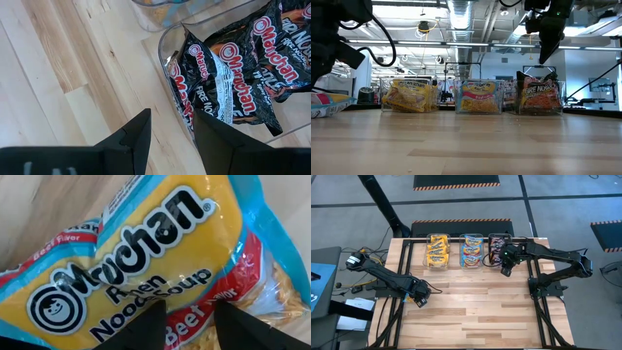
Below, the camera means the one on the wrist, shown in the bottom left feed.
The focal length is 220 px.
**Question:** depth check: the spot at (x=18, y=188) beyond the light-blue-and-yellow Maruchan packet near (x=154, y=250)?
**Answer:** yes

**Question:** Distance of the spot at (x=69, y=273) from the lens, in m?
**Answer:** 0.086 metres

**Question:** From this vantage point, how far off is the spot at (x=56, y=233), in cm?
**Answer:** 12.1 centimetres

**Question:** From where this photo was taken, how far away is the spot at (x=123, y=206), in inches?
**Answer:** 3.1 inches

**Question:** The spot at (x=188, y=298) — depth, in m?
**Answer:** 0.091 metres

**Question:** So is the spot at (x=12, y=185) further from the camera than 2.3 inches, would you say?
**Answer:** yes

